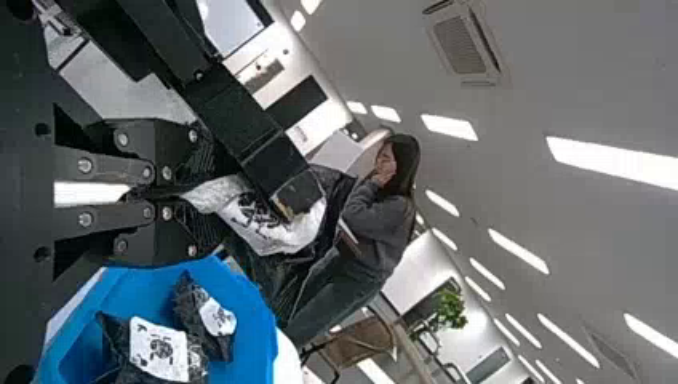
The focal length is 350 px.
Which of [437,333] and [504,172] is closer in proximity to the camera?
[504,172]

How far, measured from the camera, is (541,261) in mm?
4602

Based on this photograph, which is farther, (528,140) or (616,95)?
(528,140)

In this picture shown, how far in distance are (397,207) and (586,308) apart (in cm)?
423.3

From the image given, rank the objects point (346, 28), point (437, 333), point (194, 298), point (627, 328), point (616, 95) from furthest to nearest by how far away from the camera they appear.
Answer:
point (437, 333), point (346, 28), point (627, 328), point (616, 95), point (194, 298)

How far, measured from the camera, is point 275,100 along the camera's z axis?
6.905 meters

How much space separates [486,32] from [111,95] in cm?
292.7

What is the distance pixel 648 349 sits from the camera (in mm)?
3785

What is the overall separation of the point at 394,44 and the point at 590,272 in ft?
11.405

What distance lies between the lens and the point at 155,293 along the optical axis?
1.457 ft

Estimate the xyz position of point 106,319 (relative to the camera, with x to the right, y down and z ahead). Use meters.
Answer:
(-0.224, 0.121, 0.324)

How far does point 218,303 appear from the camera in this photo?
1.703 ft

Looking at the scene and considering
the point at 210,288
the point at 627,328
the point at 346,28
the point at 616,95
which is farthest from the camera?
the point at 346,28

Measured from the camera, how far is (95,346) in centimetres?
31.9

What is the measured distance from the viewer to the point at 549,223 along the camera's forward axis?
3.900 metres

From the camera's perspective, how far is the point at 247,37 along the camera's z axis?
20.438 feet

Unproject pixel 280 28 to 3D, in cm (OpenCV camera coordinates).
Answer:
(-121.0, -311.8, 662.1)

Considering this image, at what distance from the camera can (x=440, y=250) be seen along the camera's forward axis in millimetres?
8414

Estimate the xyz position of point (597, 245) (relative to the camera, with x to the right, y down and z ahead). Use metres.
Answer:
(2.499, 0.542, 3.393)

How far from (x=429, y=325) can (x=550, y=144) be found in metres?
5.923

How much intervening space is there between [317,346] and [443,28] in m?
2.939

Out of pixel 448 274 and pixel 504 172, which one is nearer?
pixel 504 172

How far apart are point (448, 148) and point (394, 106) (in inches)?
49.31
